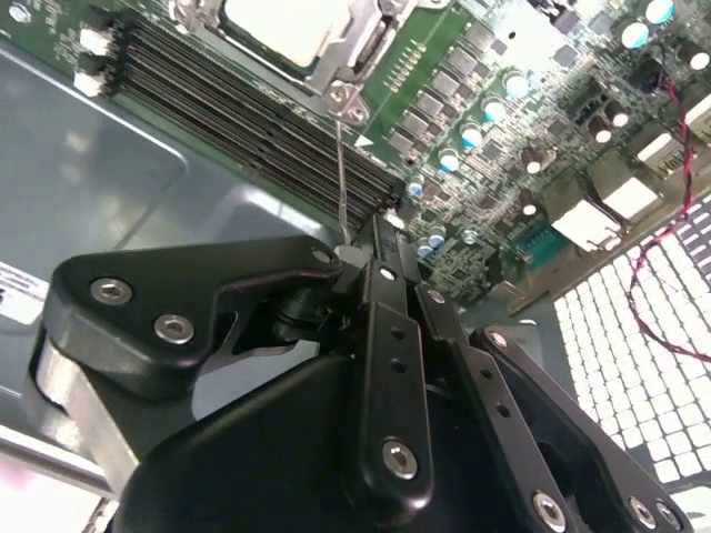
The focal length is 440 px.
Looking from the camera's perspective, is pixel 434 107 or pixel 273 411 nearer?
pixel 273 411

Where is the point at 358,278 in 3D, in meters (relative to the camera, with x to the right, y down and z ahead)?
(0.001, 0.004, 0.119)

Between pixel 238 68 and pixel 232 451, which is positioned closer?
pixel 232 451

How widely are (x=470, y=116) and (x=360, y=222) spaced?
0.076m

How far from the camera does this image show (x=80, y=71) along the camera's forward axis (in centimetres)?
18.7

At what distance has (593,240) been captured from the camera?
0.613ft

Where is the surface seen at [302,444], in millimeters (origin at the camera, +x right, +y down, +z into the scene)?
(-8, 27, 67)

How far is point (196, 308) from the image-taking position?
76mm

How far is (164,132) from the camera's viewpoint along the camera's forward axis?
218 mm

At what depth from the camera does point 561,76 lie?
0.174 meters

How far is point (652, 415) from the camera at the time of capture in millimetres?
137

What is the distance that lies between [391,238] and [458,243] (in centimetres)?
9.9

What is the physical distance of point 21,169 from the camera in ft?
0.549

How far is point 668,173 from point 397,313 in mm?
149

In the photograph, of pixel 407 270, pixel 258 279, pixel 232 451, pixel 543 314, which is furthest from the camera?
pixel 543 314

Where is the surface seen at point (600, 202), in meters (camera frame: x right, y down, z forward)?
(0.102, -0.025, 0.180)

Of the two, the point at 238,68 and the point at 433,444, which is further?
the point at 238,68

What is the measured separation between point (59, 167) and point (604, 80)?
0.222m

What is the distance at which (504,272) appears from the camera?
220mm

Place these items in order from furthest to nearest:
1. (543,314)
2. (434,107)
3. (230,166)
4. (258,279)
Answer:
(230,166)
(543,314)
(434,107)
(258,279)

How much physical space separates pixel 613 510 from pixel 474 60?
0.505 feet

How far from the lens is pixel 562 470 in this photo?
0.307ft

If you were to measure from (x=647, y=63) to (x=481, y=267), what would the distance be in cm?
11.8
